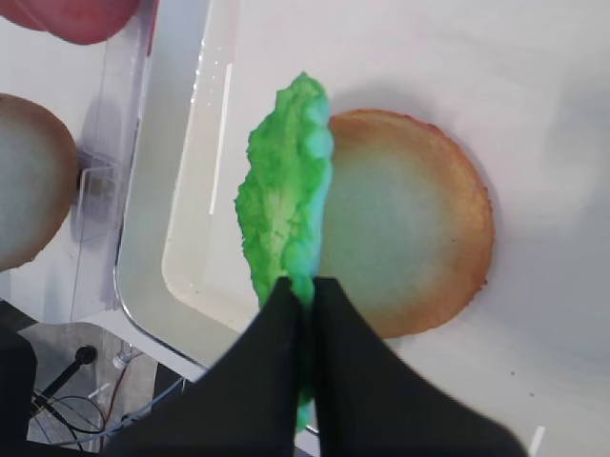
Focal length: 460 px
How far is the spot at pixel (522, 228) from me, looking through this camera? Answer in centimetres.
17.8 cm.
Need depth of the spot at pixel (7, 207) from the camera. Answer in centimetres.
23.3 cm.
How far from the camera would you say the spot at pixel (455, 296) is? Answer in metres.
0.177 m.
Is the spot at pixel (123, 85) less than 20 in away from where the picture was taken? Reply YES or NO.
YES.
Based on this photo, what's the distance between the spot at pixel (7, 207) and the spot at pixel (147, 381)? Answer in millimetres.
1457 mm.
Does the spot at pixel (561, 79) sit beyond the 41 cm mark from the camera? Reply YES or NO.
NO.
